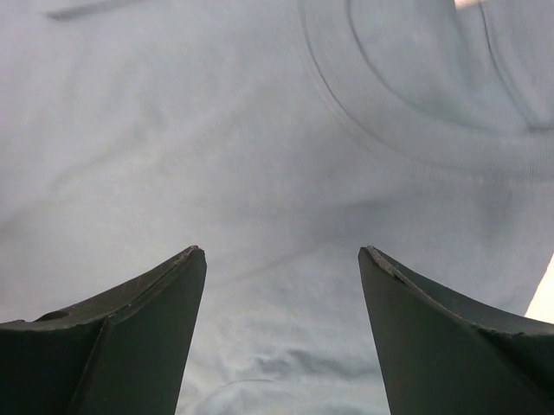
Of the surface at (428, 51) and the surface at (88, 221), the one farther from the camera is the surface at (88, 221).
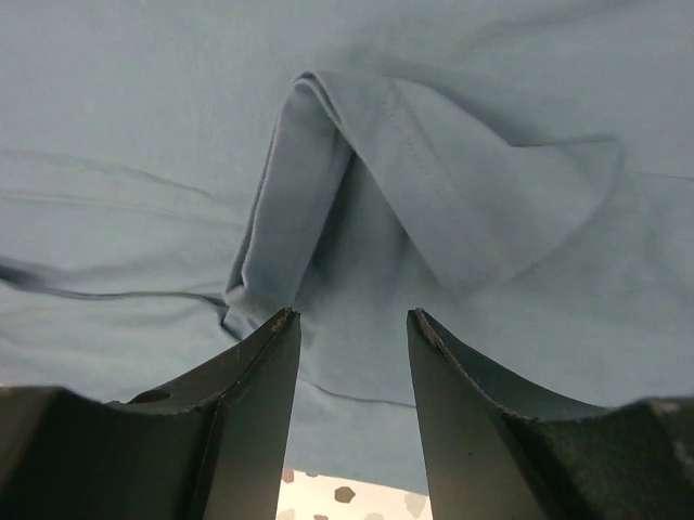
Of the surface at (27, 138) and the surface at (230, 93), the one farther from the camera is the surface at (27, 138).
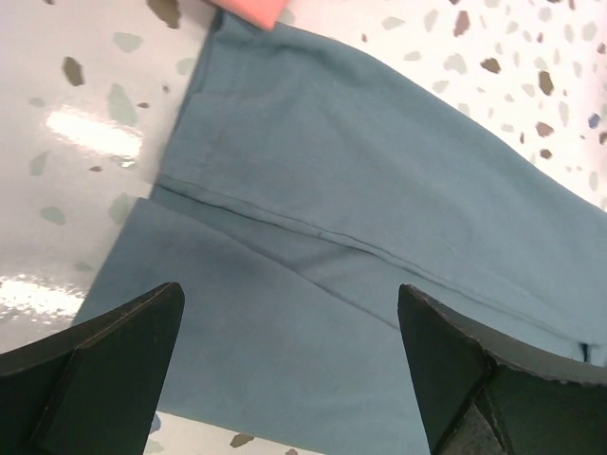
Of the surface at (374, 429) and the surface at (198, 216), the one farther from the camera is the surface at (374, 429).
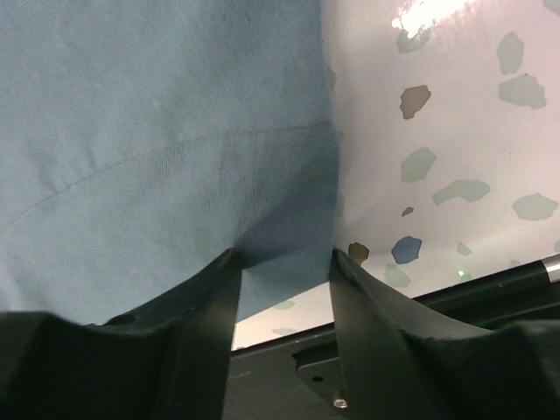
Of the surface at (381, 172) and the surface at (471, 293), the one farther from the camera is the surface at (471, 293).
